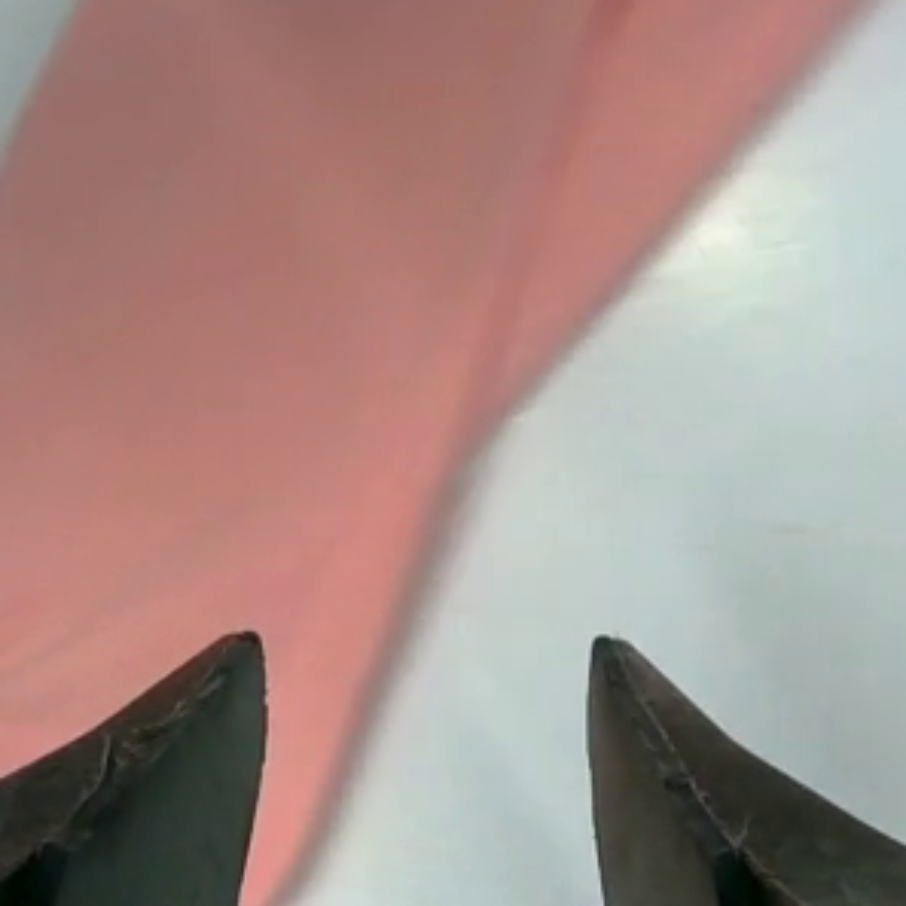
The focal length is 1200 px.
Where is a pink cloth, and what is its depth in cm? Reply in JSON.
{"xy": [410, 56], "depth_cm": 30.9}
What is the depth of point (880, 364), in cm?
29.6
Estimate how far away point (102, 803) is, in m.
0.092
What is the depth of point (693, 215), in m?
0.302
